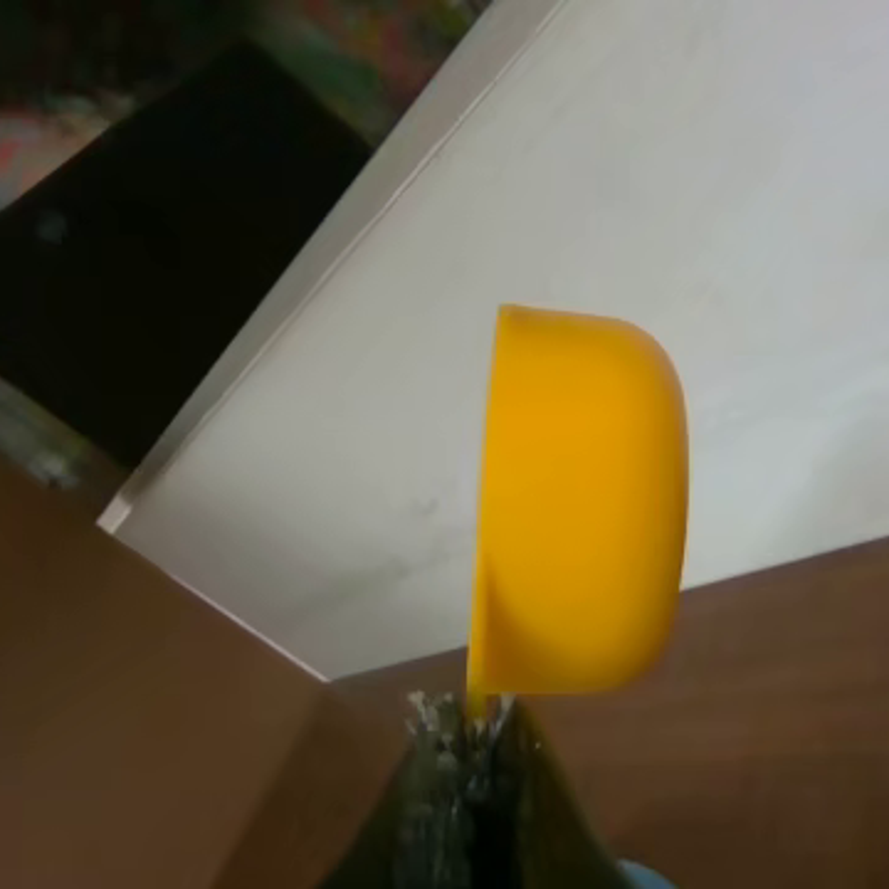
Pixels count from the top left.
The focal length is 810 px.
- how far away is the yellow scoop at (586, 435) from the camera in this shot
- 9.7 cm
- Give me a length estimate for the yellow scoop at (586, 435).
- 5.0 cm
